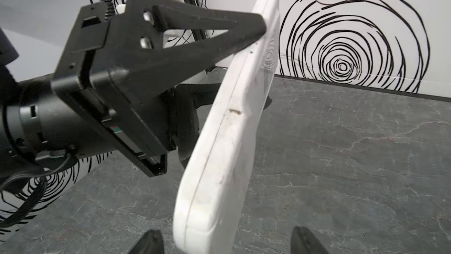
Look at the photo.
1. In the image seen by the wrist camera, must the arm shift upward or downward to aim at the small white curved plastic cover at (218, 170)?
up
